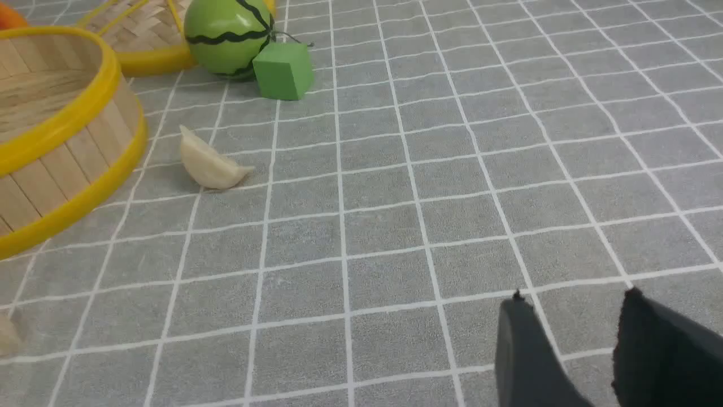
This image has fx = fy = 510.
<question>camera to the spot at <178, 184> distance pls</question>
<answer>About 14.2 in.</answer>
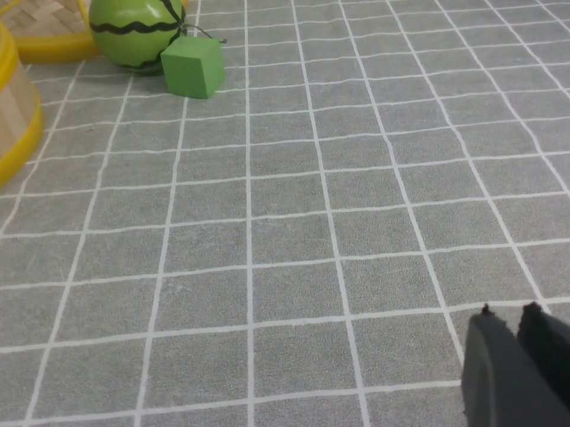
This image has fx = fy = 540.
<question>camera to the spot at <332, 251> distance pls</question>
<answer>About 11.6 in.</answer>
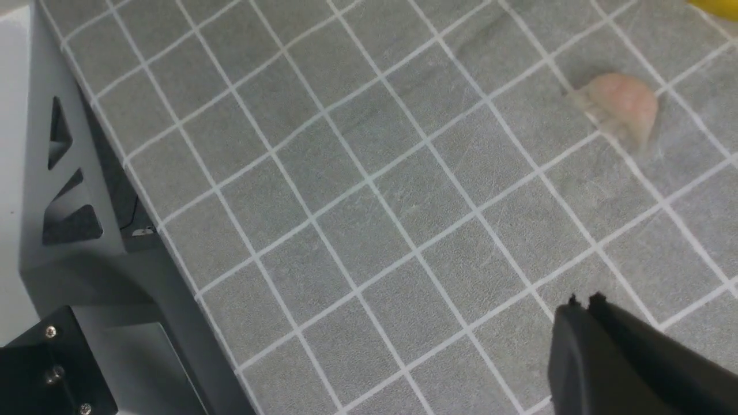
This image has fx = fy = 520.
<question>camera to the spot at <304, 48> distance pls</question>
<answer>About 12.5 in.</answer>
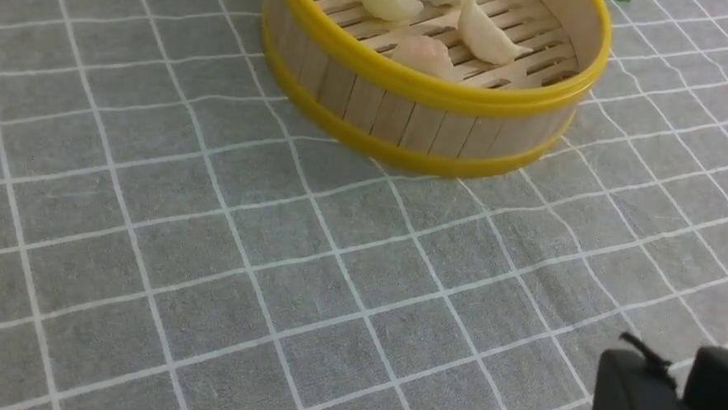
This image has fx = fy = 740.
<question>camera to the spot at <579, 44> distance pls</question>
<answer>About 20.2 in.</answer>
